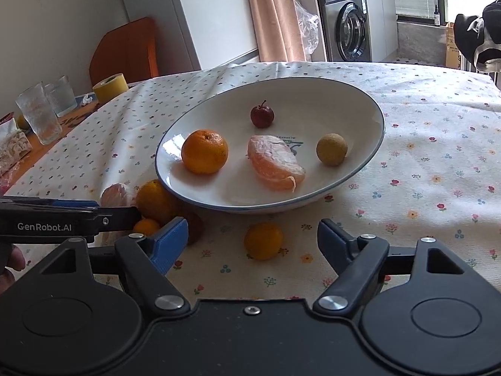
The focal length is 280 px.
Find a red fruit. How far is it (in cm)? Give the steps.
Pixel: (261, 114)
Edges: (256, 106), (268, 126)
Size in pixels = √((268 - 256)² + (126 - 106)²) = 23 px
Physical size ≈ 2.6 cm
Depth = focal length × physical size / size in pixels = 280 × 2.6 / 23 = 31.7 cm
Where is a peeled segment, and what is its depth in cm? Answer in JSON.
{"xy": [273, 162], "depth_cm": 22.1}
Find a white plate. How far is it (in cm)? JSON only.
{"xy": [311, 107], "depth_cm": 30.2}
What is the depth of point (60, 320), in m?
0.041
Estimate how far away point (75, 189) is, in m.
0.306
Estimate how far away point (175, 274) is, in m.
0.184
